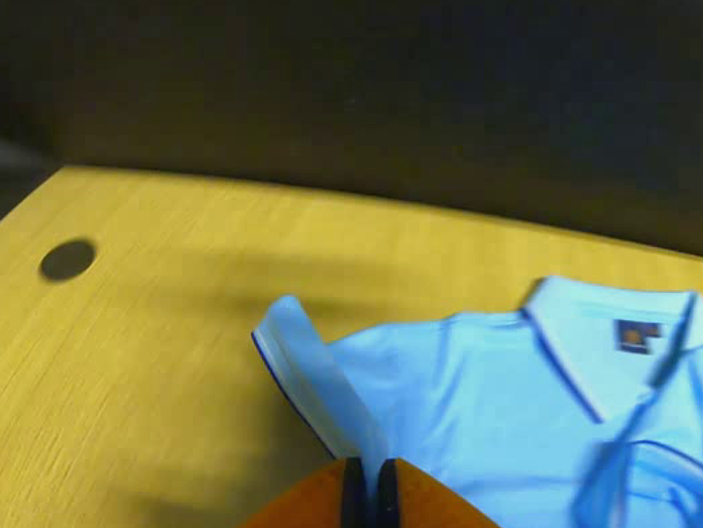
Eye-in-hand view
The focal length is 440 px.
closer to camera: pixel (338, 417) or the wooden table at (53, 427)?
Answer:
That would be pixel (338, 417).
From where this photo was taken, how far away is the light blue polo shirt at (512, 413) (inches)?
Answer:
About 8.7 inches from the camera.
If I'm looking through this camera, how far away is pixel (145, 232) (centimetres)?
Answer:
The depth is 34.9 centimetres.
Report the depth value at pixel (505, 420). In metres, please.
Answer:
Estimated at 0.218 metres.
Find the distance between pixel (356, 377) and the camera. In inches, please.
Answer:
About 9.6 inches.
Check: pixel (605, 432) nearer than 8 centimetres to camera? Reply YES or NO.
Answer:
NO
